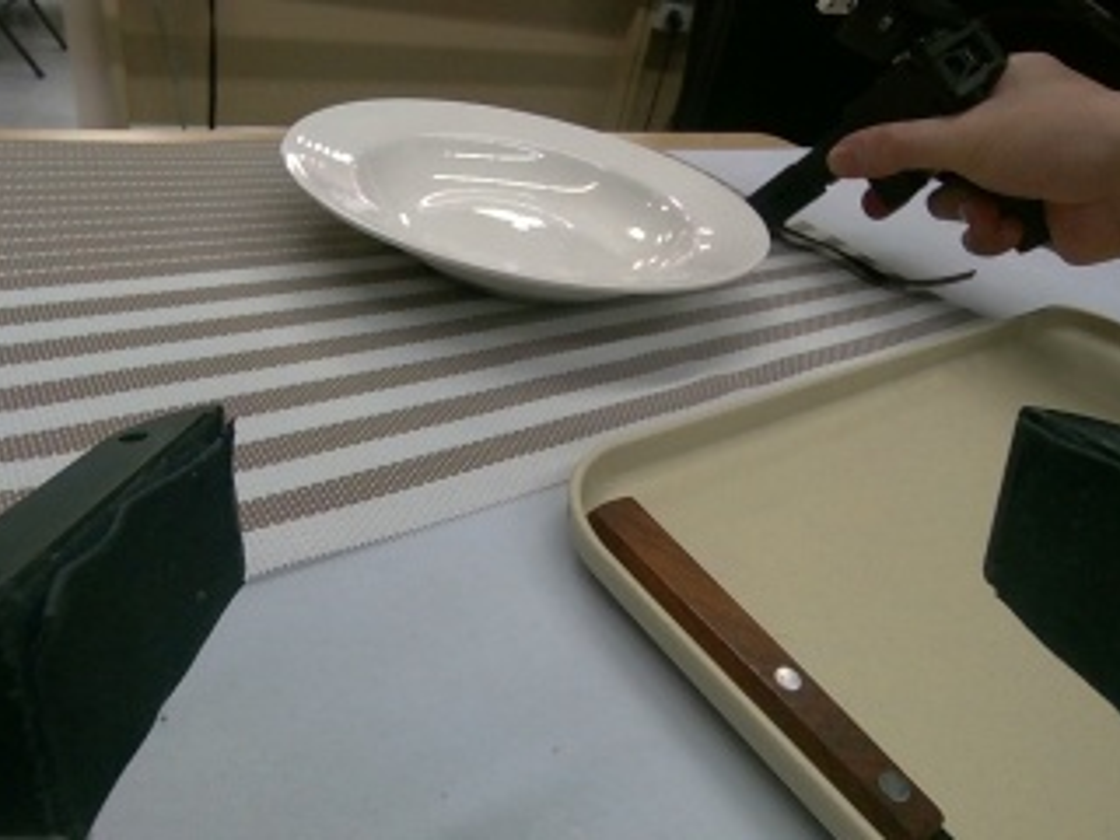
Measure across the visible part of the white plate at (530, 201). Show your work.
Real size ~ 19.7 cm
Opposite edges: (285, 146), (754, 263)
Size in the image = sqrt((754 - 285)**2 + (263 - 146)**2) = 483 px
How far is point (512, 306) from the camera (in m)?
0.309
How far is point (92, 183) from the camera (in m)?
0.327
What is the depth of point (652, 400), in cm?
27.2
